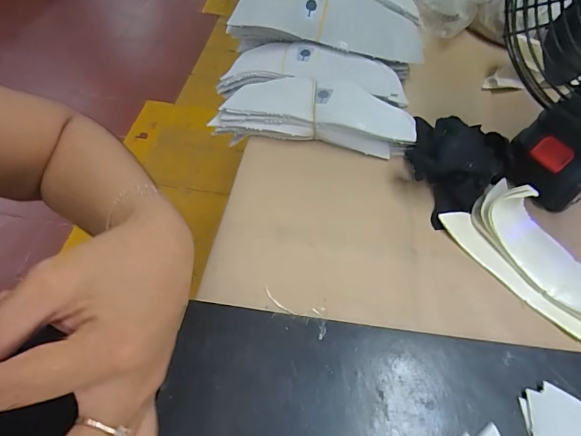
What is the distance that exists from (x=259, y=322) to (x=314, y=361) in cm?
4.9

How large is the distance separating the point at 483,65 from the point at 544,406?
443 millimetres

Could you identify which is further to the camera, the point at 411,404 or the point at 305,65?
the point at 305,65

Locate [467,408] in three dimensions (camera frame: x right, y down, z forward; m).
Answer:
(0.117, 0.125, 0.263)

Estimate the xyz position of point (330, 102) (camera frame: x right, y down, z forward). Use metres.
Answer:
(0.040, -0.116, 0.402)

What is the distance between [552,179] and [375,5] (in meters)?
0.248

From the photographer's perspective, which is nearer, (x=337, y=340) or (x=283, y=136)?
(x=337, y=340)

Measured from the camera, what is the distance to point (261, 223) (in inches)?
14.89

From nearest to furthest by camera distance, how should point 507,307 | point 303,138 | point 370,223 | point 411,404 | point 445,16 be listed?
point 411,404, point 507,307, point 370,223, point 303,138, point 445,16

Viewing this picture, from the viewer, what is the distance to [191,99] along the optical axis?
1.665 meters

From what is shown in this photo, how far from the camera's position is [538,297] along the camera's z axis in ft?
1.075

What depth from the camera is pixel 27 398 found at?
0.484 ft

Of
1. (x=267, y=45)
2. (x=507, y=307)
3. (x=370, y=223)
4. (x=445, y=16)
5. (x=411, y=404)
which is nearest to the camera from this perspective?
(x=411, y=404)

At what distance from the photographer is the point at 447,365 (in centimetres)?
27.8

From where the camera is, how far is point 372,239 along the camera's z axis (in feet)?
1.197

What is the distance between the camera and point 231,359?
284 mm

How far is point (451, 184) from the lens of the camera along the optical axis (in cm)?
36.3

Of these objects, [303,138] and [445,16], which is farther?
[445,16]

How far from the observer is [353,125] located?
39.3cm

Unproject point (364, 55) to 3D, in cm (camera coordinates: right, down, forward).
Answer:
(8.2, -17.8, 43.7)

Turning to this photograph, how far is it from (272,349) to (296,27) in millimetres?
329

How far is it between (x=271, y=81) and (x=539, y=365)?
13.90 inches

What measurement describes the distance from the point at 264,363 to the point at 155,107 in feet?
4.784
